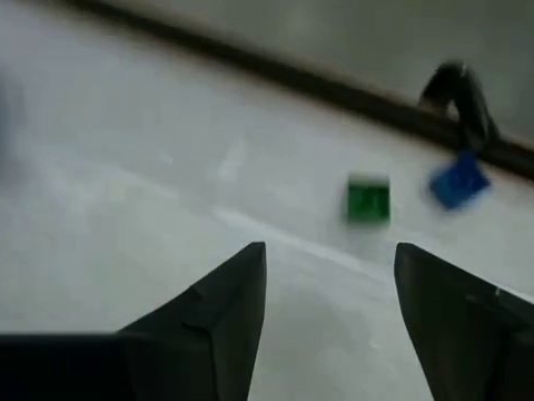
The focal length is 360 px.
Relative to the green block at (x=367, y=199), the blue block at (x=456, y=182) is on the right in the image.
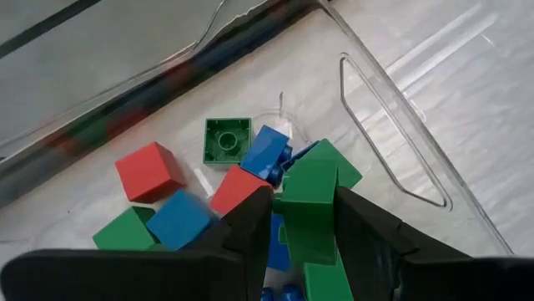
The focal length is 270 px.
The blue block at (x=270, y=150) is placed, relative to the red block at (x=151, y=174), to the right in this shot.
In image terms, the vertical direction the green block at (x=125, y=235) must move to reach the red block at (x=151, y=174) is up.
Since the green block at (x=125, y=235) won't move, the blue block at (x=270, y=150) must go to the left in the image to meet it.
